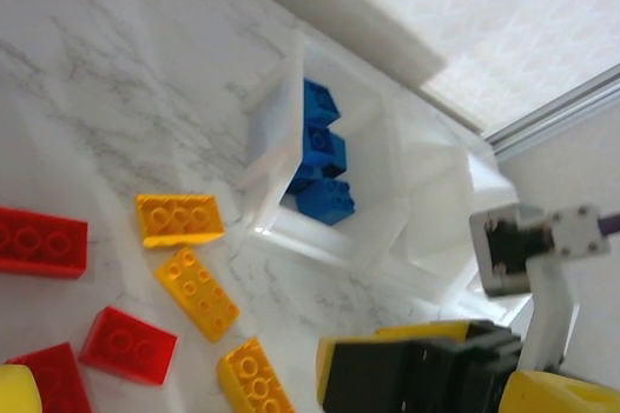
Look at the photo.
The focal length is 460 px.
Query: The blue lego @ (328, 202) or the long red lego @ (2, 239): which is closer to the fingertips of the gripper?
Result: the long red lego
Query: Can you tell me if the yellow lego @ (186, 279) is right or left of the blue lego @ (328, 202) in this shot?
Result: left
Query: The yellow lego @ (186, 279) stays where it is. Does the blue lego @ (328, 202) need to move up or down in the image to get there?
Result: down
